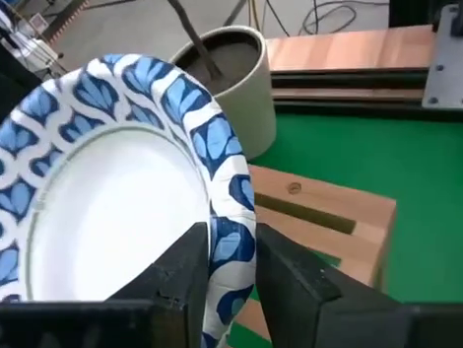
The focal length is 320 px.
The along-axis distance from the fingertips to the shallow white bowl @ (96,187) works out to 79 millimeters.
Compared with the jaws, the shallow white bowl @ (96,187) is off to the left.
